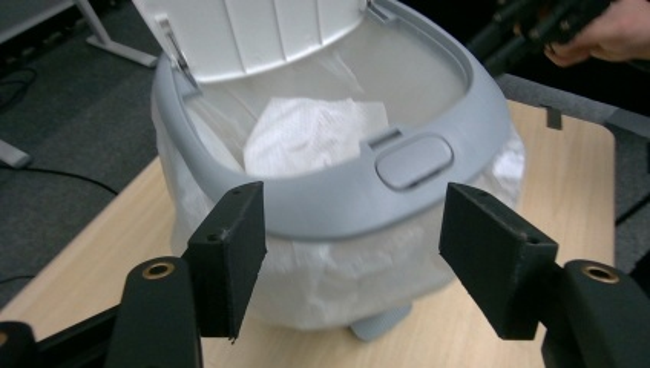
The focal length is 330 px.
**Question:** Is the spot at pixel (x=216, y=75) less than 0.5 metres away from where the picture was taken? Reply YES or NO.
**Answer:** YES

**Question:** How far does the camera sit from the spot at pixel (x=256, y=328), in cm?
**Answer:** Roughly 34.8 centimetres from the viewpoint.

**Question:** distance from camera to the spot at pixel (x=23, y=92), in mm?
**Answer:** 1670 millimetres.

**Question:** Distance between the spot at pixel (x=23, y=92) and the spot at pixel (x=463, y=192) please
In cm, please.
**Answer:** About 226.4 centimetres apart.

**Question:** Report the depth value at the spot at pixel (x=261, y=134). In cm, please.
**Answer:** 25.0 centimetres.

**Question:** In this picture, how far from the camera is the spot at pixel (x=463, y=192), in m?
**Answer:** The camera is 0.092 metres from the spot at pixel (x=463, y=192).

